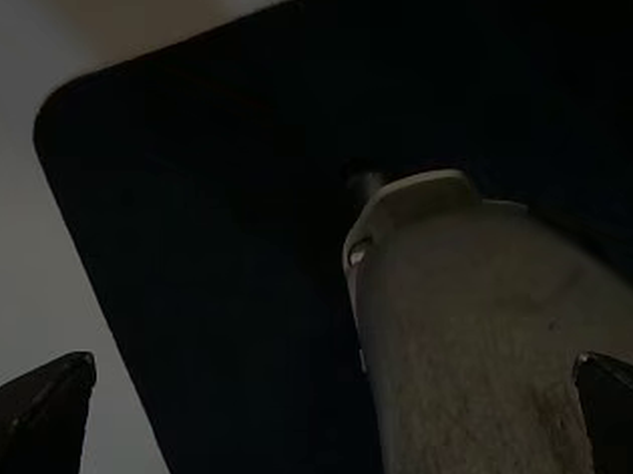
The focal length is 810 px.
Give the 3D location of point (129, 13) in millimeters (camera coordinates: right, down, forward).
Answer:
(-134, -160, 579)

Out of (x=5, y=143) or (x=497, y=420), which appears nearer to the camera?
(x=497, y=420)

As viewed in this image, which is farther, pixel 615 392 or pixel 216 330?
pixel 216 330

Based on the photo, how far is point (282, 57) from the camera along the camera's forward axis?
0.599 m

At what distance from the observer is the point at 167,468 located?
638 millimetres

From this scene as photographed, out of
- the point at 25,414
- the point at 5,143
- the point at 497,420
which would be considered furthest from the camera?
the point at 5,143

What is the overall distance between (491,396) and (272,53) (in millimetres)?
494

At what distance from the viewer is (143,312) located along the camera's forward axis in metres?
0.616

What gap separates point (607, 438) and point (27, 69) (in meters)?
0.555

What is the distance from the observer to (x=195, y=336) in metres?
0.622

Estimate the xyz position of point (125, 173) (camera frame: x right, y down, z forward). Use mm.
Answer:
(-143, -47, 599)

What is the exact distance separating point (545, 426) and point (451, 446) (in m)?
0.015

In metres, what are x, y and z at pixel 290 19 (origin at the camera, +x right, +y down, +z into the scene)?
(-0.020, -0.158, 0.595)

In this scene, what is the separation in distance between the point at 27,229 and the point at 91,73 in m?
0.126

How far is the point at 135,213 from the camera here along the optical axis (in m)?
0.604

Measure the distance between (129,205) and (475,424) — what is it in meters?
0.503

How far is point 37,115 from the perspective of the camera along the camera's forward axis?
58.5 cm

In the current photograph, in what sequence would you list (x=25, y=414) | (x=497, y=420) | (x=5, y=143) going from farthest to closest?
(x=5, y=143)
(x=497, y=420)
(x=25, y=414)

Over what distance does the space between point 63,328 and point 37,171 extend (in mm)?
122

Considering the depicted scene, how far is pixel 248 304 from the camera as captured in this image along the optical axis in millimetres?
622

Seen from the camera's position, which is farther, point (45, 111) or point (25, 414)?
point (45, 111)

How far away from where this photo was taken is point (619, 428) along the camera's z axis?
0.100 m

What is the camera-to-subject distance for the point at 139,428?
0.630 meters
